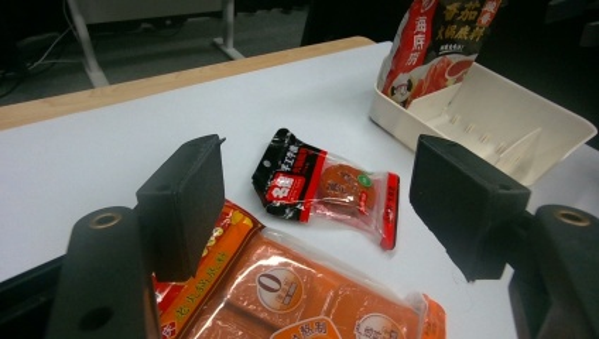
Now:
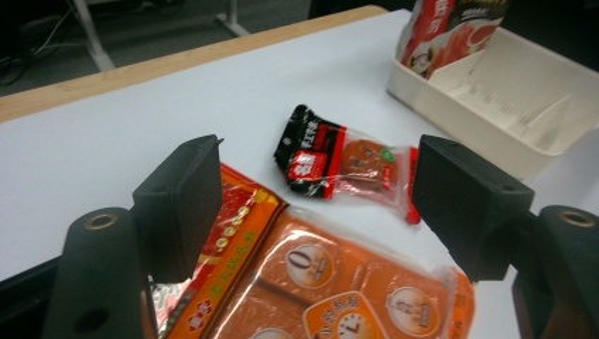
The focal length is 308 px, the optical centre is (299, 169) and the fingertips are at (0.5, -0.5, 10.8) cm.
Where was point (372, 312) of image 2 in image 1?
out of view
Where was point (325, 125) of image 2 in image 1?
[306, 148]
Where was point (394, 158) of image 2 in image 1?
[372, 184]
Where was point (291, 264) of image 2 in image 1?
[261, 287]
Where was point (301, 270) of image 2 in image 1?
[270, 293]
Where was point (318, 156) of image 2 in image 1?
[296, 179]
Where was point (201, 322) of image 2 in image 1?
out of view
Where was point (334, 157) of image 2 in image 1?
[312, 181]
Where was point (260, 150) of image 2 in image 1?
[240, 172]
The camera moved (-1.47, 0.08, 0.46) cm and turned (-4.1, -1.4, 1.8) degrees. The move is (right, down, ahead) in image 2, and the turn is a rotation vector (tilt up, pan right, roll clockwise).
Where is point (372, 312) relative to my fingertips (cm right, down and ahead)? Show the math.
Same point in image 1: out of view, so can't triangulate
Depth ~ 21.5 cm
Right of the camera = (x - centre x) * depth / focal length = (372 - 299) * 21.5 / 308 = 5.1 cm
Down from the camera = (y - centre y) * depth / focal length = (312 - 169) * 21.5 / 308 = 10.0 cm
Offset = (right, down, depth) - fingertips = (5.1, 10.0, 21.5) - (0.5, -0.5, 10.8) = (4.6, 10.5, 10.7) cm
Would closing now pinch that exact spot? no
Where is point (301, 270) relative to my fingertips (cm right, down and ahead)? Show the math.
Same point in image 1: (270, 293)
Lens distortion: small
Corrected for the turn = (270, 293) rotated by (4.1, 1.4, -1.8) degrees = (282, 269)
Disparity in x = 282 - 301 = -19 px
Pixels from centre = 282 - 299 = -17 px
Depth = (focal length * move right - pixels from centre * move ahead) / disparity = (308 * (-1.47) - (-17) * 0.46) / (-19) = (-452.76 - (-7.82)) / (-19) = -444.94 / (-19) = 23.4 cm
Right of the camera = (x - centre x) * depth / focal length = (301 - 299) * 23.4 / 308 = 0.2 cm
Down from the camera = (y - centre y) * depth / focal length = (270 - 169) * 23.4 / 308 = 7.7 cm
Offset = (right, down, depth) - fingertips = (0.2, 7.7, 23.4) - (0.5, -0.5, 10.8) = (-0.3, 8.2, 12.6) cm
Would closing now pinch that exact spot? no
